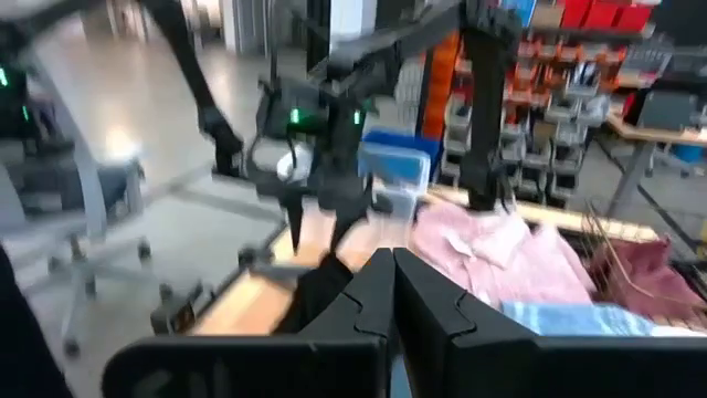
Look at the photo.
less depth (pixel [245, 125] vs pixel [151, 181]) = Pixel [151, 181]
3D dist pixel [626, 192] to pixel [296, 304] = 2.67 metres
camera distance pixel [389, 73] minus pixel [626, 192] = -1.94 metres
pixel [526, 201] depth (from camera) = 2.30 metres
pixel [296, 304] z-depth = 0.50 metres
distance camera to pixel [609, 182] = 3.17 metres
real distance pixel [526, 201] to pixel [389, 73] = 2.17 metres
